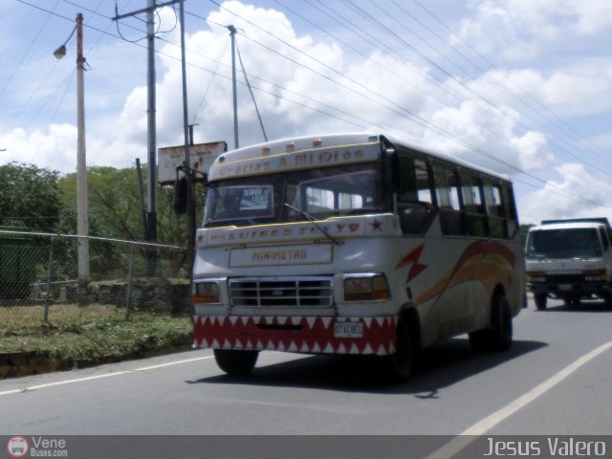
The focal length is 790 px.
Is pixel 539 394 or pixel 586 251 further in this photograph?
pixel 586 251

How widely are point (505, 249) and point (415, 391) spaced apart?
5308 millimetres

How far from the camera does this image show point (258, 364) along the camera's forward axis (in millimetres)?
11234

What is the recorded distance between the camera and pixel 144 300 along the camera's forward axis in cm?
1567

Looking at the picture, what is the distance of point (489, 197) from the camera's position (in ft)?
41.5

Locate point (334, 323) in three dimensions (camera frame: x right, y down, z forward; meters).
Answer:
(0.31, 1.04, 8.67)

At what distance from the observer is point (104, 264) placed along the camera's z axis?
15.7 m

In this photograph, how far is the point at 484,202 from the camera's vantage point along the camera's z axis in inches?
486

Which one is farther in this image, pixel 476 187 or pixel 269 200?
pixel 476 187

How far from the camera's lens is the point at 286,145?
30.8 feet

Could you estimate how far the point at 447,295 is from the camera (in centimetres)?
1037

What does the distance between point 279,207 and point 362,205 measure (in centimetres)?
105

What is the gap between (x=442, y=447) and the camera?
616 centimetres

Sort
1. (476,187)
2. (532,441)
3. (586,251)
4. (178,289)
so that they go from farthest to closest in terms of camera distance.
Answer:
(586,251), (178,289), (476,187), (532,441)

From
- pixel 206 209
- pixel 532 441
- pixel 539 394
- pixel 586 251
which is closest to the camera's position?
pixel 532 441

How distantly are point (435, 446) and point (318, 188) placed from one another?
369 cm

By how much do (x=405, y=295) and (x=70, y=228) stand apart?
3364 cm

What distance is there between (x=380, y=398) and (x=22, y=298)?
7.46 metres

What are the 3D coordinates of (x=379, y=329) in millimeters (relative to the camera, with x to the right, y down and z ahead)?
(789, 1077, 8469)

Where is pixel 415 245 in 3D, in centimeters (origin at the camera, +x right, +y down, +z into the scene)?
(130, 19, 930)

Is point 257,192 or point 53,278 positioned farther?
point 53,278

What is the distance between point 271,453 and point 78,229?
56.7ft

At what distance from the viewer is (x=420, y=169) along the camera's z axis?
9.88 metres
